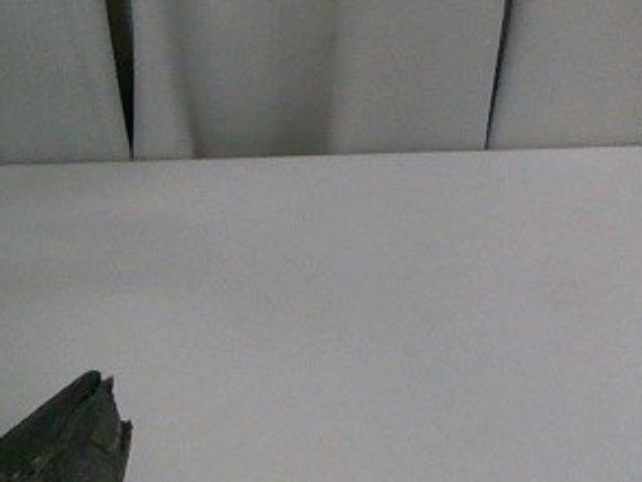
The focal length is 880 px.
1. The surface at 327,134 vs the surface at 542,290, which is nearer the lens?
The surface at 542,290 is closer.
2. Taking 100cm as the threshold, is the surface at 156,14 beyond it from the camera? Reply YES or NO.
NO.
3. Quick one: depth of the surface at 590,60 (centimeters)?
Close to 49.0cm.
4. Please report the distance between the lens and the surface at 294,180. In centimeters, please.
Roughly 50.9cm.
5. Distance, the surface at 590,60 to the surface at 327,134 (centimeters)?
15.9cm
